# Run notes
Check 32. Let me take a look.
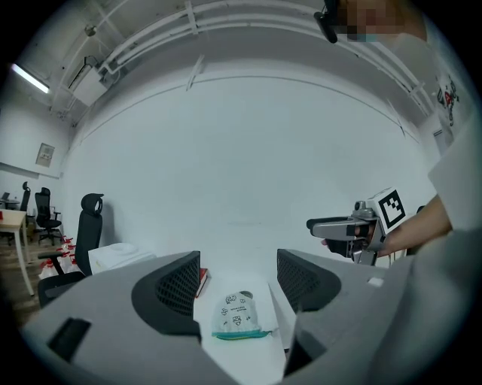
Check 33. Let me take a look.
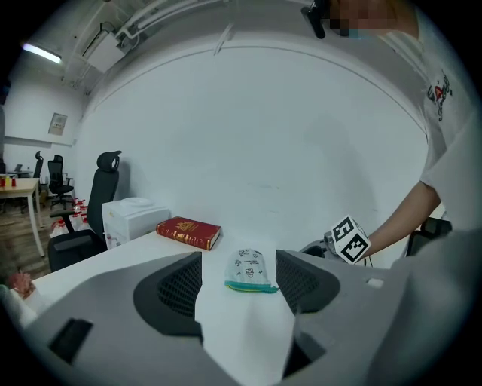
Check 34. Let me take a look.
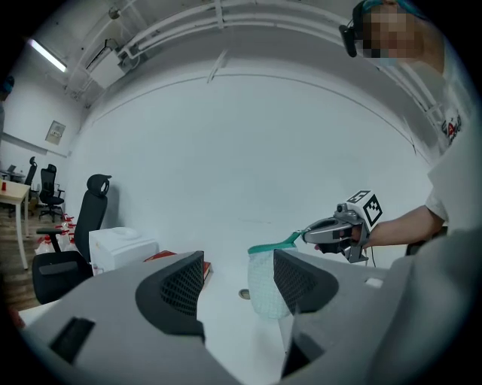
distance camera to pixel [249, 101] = 643 mm
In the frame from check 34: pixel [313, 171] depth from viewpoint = 548 mm
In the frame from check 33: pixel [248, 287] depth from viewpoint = 266 mm
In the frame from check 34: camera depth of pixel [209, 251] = 545 mm
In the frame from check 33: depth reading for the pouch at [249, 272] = 315 mm
